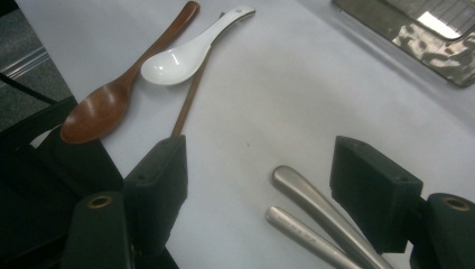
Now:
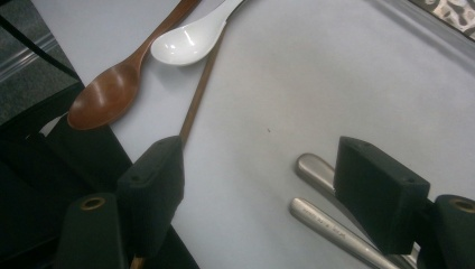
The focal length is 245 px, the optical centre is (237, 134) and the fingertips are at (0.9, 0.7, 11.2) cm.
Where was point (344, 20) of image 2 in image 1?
[317, 46]
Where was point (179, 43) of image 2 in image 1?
[167, 64]
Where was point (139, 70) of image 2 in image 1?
[129, 88]
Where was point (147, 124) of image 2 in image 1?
[136, 139]
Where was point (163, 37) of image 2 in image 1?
[152, 59]
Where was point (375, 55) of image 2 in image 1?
[345, 77]
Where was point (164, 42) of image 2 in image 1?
[153, 63]
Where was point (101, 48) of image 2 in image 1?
[94, 68]
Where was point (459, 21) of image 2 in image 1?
[415, 49]
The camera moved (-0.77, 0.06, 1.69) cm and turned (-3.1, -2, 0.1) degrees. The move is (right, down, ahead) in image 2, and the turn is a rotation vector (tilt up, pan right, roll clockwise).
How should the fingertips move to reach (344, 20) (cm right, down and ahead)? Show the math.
In image 1: (317, 46)
Lens distortion: small
Corrected for the turn = (317, 46) rotated by (3.1, 2, -0.1) degrees = (328, 29)
Shift in x = 328 − 344 = -16 px
Pixels from centre = 328 − 237 = 91 px
Depth = (focal length × move right − pixels from centre × move ahead) ÷ shift = (245 × (-0.77) − 91 × 1.69) ÷ (-16) = (-188.65 − 153.79) ÷ (-16) = -342.44 ÷ (-16) = 21.4 cm
Right of the camera ≈ 9.5 cm
Down from the camera ≈ -10.1 cm
From the fingertips = (right, down, depth) − fingertips = (9.5, -10.1, 21.4) − (0.9, 0.7, 11.2) = (8.6, -10.8, 10.2) cm
Would closing now pinch that exact spot? no
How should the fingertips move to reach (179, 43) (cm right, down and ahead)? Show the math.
In image 1: (167, 64)
Lens distortion: small
Corrected for the turn = (167, 64) rotated by (3.1, 2, -0.1) degrees = (175, 50)
Shift in y = 50 − 43 = 7 px, too small to triangulate
Depth ≈ 19.7 cm
Right of the camera = (x − centre x) × depth ÷ focal length = (179 − 237) × 19.7 ÷ 245 = -4.7 cm
Down from the camera = (y − centre y) × depth ÷ focal length = (43 − 134) × 19.7 ÷ 245 = -7.3 cm
From the fingertips = (right, down, depth) − fingertips = (-4.7, -7.3, 19.7) − (0.9, 0.7, 11.2) = (-5.6, -8.0, 8.5) cm
Would closing now pinch that exact spot? no
